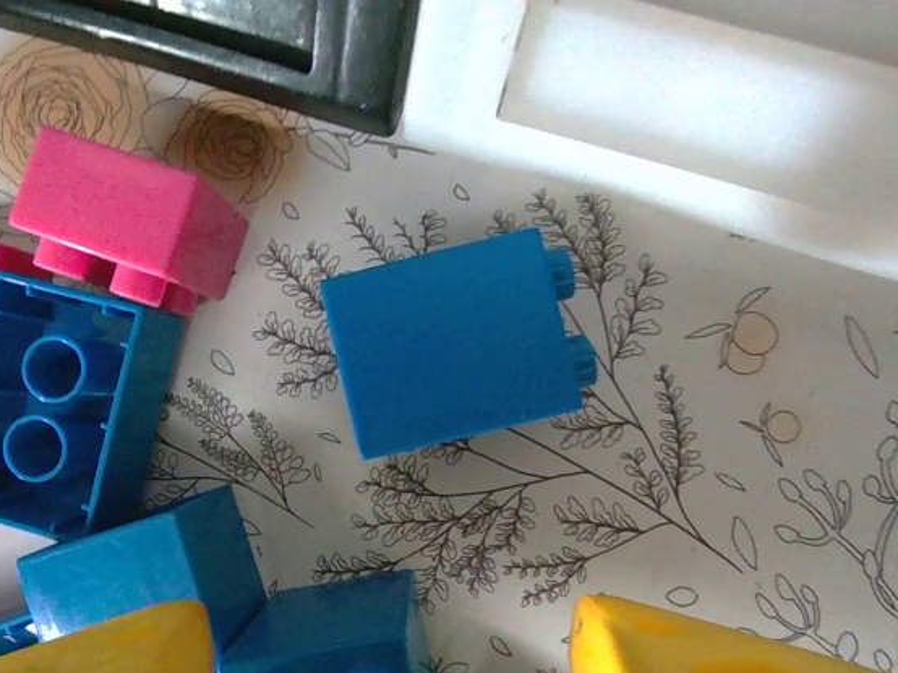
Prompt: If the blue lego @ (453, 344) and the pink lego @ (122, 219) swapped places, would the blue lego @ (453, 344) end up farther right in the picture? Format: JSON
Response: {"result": "no"}

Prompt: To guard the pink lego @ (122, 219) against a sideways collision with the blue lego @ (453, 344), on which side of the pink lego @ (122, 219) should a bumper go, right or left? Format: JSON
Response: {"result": "right"}

